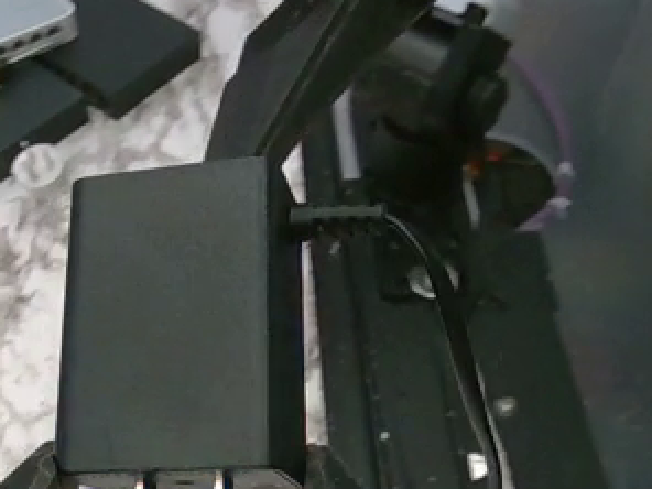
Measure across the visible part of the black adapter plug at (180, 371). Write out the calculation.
Actual span ≈ 3.6 cm
Opposite edges: (62, 371), (302, 371)
Span in the image = 302 - 62 = 240 px
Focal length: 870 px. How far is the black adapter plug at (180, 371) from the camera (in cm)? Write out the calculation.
Distance from the camera = focal length · actual span / span in the image = 870 · 3.6 / 240 = 13.1 cm
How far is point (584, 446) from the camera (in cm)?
49.4
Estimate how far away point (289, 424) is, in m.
0.129
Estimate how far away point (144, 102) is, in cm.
66.5
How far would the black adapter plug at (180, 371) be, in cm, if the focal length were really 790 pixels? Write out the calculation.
Distance from the camera = focal length · actual span / span in the image = 790 · 3.6 / 240 = 11.8 cm
